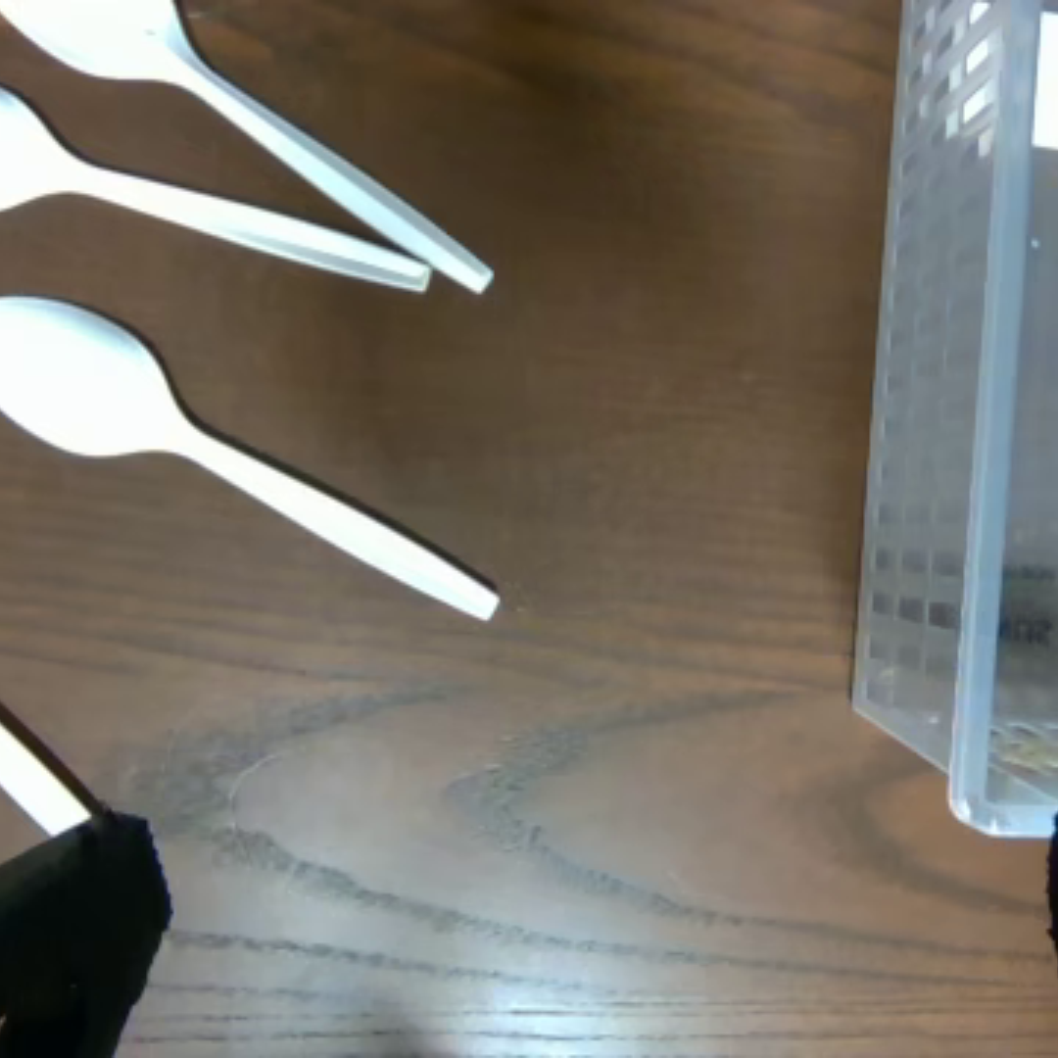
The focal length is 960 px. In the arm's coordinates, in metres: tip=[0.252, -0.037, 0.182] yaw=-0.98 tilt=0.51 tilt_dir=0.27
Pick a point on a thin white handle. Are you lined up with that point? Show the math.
Thin white handle: at (324, 515)
Spot straight below the gripper: (478, 655)
Offset right in the picture ~ -0.046 m
Offset up in the picture ~ 0.041 m
Picture right, in the arm's axes = (cos(yaw), sin(yaw)) = (cos(-0.98), sin(-0.98)) = (0.557, -0.830)
Picture up, in the arm's axes = (-sin(yaw), cos(yaw)) = (0.830, 0.557)
Move = offset right * picture right + offset up * picture up = -0.046 * (0.557, -0.830) + 0.041 * (0.830, 0.557) = (0.008, 0.061) m
New position = tip + move = (0.252, -0.037) + (0.008, 0.061) = (0.260, 0.024) m
Length of the move = sqrt(0.008**2 + 0.061**2) = 0.062 m
Lined up (within 0.02 m)? 0.062 >= 0.02, so no
